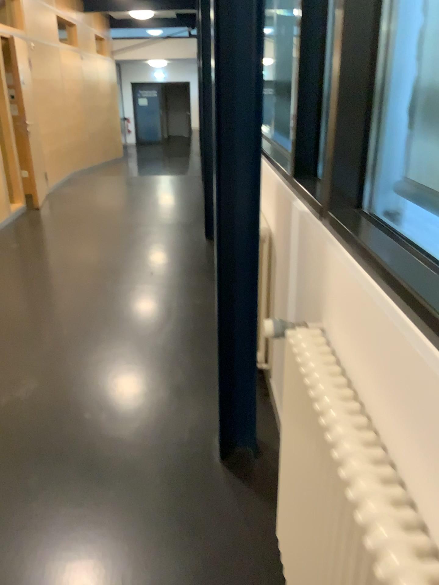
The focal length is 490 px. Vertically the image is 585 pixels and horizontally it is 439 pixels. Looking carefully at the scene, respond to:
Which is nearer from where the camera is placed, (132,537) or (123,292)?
(132,537)

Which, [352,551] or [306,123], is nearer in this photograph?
[352,551]

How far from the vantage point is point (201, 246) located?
15.3ft

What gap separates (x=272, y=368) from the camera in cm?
217

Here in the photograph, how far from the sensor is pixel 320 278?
146cm

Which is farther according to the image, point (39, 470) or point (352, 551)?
point (39, 470)

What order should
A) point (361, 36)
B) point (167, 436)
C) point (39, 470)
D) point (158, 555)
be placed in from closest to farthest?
point (361, 36) < point (158, 555) < point (39, 470) < point (167, 436)

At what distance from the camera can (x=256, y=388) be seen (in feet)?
8.15

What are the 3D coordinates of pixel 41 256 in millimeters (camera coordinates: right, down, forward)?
(-1670, -284, 4613)

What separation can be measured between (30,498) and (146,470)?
0.45m

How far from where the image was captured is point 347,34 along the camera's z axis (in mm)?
1218

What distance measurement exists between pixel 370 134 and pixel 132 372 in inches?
73.7

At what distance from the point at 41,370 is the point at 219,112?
6.03 feet

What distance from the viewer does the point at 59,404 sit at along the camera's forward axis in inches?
96.3

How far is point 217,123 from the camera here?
5.38ft

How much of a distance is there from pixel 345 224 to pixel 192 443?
1291 millimetres

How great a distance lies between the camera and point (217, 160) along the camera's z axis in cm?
168

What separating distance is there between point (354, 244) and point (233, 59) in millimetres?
759

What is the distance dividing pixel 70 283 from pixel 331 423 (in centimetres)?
333

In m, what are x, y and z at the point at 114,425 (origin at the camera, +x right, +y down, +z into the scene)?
(-0.49, 0.65, 2.29)

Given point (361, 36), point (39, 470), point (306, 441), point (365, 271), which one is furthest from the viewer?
point (39, 470)

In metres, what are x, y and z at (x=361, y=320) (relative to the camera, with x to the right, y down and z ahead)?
(0.30, 0.07, 1.05)

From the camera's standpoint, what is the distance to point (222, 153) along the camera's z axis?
164 centimetres
